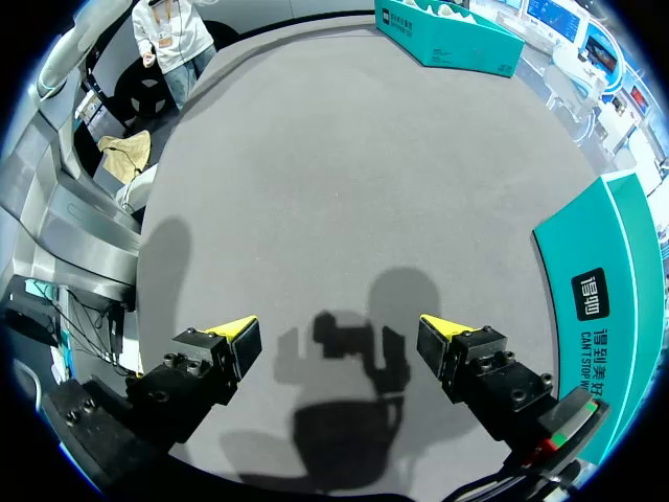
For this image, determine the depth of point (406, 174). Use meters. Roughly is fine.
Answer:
0.26m
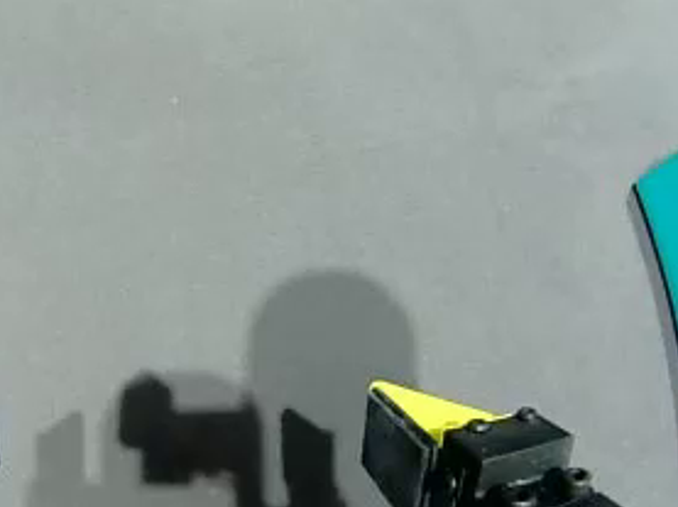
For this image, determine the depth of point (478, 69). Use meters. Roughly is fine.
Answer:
0.28m
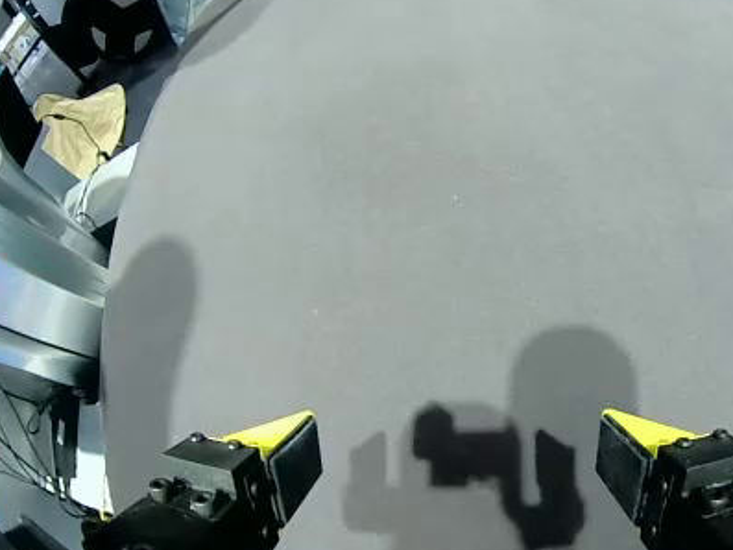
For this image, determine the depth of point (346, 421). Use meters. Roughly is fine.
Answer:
0.23m
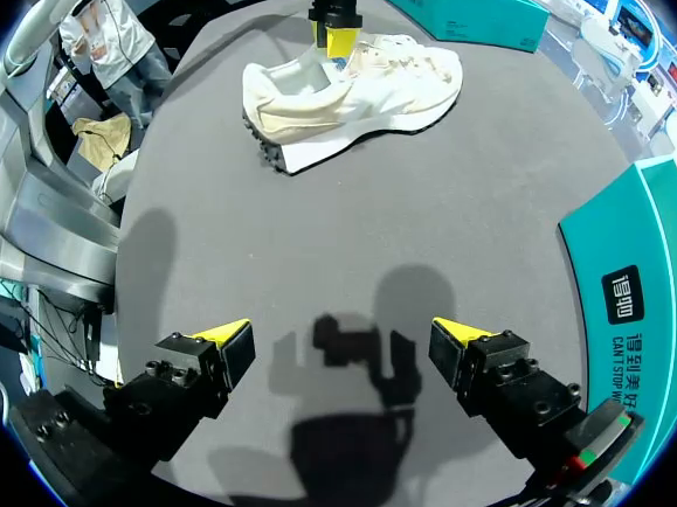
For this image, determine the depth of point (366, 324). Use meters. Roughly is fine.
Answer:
0.21m
